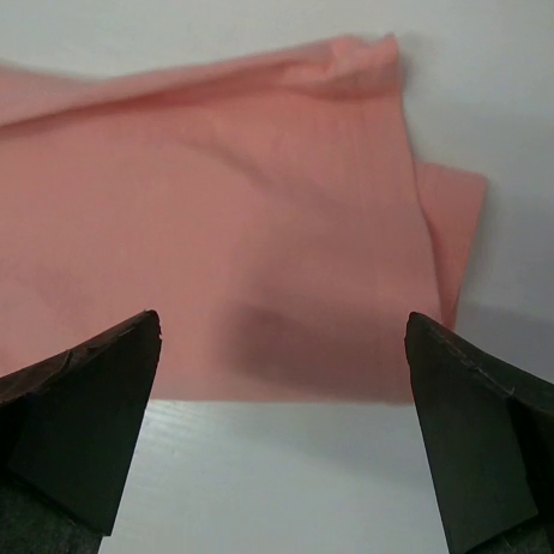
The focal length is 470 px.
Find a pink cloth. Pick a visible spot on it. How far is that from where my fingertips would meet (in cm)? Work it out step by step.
Where the fingertips would meet: pixel (280, 323), depth ≈ 14.9 cm
Pink cloth: pixel (246, 198), depth ≈ 21.0 cm
Ahead = object depth - fingertip depth = 21.0 - 14.9 = 6.1 cm
Right of the fingertips ≈ -1.7 cm
Down from the fingertips ≈ -4.8 cm
Straight-line distance = √(ahead² + right² + down²) = √(6.1² + (-1.7)² + (-4.8)²) = 7.9 cm
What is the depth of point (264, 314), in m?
0.212
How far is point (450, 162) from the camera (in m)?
0.205
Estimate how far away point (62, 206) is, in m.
0.213
